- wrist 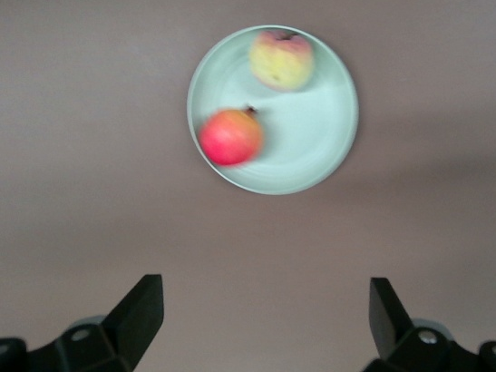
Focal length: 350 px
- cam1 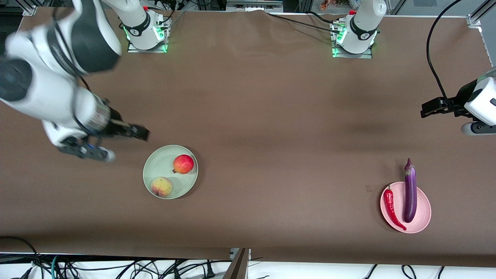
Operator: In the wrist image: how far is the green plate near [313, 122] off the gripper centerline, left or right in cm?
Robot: About 4.3 cm to the right, I think.
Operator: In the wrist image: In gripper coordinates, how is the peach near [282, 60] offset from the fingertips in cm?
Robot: Move the gripper 0.2 cm to the right, 14.2 cm up and 26.7 cm forward.
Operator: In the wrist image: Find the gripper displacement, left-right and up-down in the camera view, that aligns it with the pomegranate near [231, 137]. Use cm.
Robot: Adjust 6.1 cm to the left and 5.1 cm up.
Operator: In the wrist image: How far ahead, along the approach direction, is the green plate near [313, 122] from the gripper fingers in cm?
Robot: 34.2 cm.
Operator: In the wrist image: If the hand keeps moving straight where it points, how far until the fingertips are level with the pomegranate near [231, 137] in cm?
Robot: Approx. 27.3 cm.
